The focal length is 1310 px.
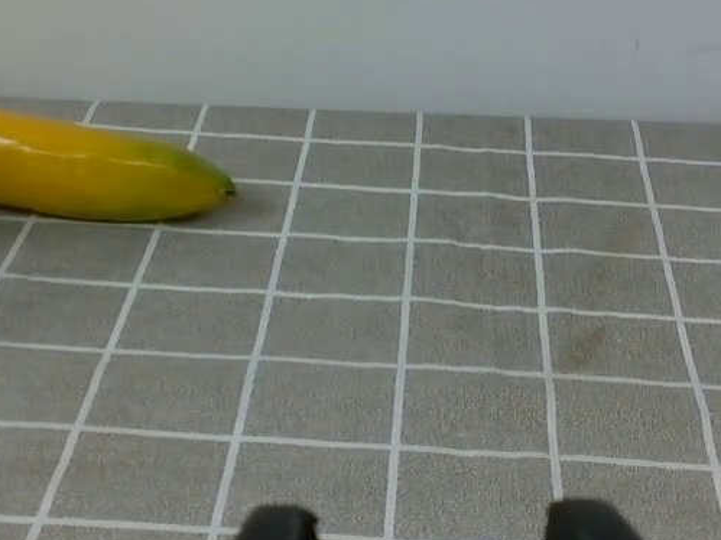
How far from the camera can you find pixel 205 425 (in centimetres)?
36.5

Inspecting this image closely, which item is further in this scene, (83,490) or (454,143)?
(454,143)

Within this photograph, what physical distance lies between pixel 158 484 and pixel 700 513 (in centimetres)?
14.0

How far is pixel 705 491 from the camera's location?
344 mm

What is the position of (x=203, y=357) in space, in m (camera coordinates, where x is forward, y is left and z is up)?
(0.391, 0.047, -0.026)

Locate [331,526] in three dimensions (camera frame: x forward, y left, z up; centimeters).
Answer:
(33.2, 0.7, -6.5)

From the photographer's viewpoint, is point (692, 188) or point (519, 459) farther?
point (692, 188)

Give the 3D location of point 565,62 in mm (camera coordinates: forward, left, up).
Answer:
(524, -82, 83)

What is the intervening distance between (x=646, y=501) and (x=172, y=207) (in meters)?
0.198

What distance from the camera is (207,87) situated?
1.778 feet

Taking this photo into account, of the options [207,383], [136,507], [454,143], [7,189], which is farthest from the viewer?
[454,143]

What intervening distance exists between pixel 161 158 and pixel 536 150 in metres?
0.147

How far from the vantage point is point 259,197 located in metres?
0.474

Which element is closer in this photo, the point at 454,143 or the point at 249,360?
the point at 249,360

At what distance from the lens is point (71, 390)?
37.7 centimetres

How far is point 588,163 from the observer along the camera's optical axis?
49.6cm

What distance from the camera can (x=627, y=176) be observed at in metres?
0.487

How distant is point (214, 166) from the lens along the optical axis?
0.466 m

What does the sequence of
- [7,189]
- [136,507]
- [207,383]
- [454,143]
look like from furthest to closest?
[454,143] > [7,189] > [207,383] > [136,507]

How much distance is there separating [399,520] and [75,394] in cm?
10.4

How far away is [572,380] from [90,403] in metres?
0.139

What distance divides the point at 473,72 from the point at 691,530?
9.77 inches

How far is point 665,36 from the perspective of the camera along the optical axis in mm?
515
